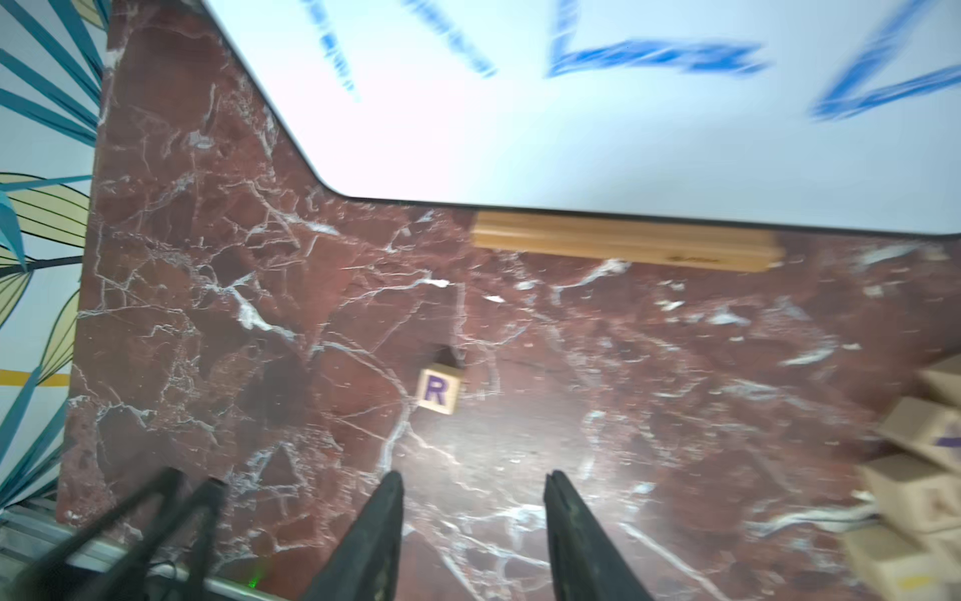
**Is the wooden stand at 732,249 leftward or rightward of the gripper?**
Right.

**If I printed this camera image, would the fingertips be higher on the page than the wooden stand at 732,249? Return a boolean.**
False.

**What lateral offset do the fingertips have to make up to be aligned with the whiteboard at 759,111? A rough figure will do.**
Right by 5 inches.

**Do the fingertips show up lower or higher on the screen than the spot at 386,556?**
Higher.

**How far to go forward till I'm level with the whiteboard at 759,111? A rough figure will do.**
~4 inches.

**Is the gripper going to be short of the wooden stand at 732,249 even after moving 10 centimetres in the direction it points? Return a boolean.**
True

